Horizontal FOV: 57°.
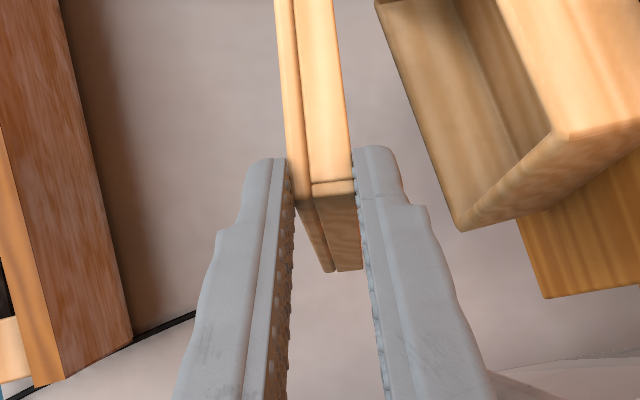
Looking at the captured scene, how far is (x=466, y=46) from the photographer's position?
287mm

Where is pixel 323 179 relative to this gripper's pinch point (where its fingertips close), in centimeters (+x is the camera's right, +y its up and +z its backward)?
(0.0, 0.0, 0.7)

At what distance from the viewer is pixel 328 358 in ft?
1.878

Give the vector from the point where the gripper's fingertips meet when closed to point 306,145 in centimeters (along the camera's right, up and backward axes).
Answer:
(-0.5, 0.9, 0.2)

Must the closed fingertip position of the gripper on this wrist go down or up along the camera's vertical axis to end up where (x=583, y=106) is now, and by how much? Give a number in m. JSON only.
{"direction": "up", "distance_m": 0.021}

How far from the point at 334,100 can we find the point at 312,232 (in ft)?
0.155

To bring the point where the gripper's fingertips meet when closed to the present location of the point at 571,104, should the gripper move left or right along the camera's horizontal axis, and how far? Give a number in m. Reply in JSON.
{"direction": "right", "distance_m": 0.072}

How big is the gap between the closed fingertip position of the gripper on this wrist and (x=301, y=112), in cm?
2.0

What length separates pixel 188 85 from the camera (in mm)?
590

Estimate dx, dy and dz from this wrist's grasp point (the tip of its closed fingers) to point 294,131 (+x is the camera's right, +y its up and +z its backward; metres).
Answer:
(-0.008, 0.013, 0.002)

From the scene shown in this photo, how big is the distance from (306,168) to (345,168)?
11mm

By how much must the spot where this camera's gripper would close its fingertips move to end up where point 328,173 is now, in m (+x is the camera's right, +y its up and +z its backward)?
(0.002, 0.001, 0.007)

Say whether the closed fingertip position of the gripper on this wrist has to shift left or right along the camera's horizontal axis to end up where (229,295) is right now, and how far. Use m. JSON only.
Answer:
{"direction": "left", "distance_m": 0.017}

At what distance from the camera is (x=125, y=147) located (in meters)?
0.572

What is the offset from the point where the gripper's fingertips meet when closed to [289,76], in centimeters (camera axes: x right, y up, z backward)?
(-1.0, 3.0, -0.4)

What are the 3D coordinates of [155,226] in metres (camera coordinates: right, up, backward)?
(-0.157, -0.025, -0.566)

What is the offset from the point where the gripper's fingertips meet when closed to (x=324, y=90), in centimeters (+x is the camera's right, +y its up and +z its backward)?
(0.1, 2.5, -0.1)

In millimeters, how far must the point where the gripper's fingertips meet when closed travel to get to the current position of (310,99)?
23

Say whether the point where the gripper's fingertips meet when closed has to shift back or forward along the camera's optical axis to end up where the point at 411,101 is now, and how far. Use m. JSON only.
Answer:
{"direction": "forward", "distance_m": 0.108}
